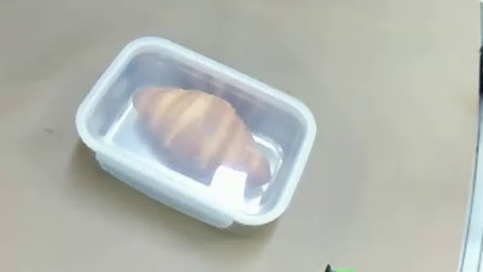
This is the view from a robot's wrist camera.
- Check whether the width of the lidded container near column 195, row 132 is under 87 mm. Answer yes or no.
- No.
